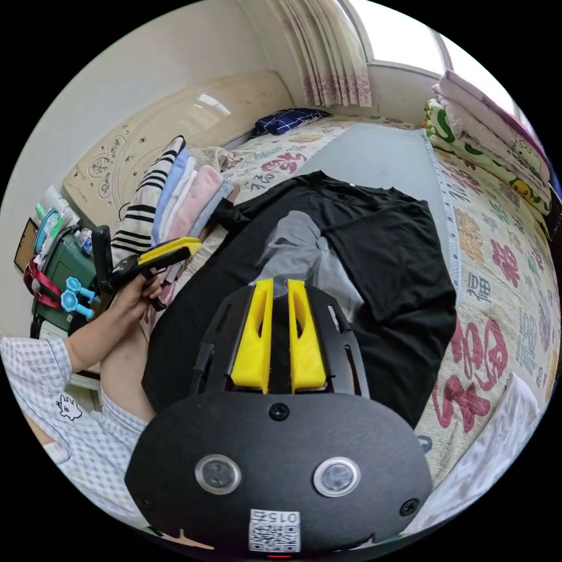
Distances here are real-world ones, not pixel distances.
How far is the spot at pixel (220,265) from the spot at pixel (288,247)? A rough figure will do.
approximately 0.16 m
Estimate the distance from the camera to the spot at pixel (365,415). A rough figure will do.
approximately 0.04 m
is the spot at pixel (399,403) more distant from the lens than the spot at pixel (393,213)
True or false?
false
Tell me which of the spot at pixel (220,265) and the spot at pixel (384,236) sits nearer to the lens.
the spot at pixel (384,236)
